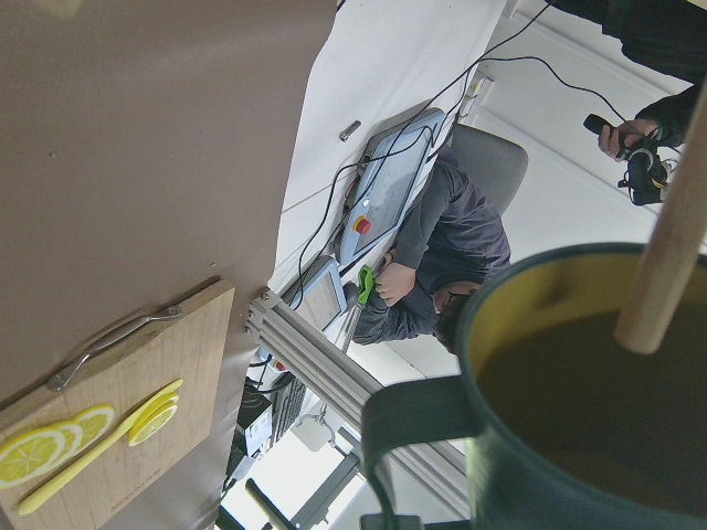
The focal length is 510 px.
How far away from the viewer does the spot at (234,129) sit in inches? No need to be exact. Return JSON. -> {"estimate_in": 15}
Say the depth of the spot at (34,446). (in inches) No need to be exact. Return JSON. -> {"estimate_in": 15}
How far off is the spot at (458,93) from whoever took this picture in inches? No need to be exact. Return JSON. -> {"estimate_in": 41}
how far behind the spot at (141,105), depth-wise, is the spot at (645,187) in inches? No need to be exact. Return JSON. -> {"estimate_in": 24}
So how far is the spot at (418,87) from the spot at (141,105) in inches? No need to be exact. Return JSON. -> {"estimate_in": 26}
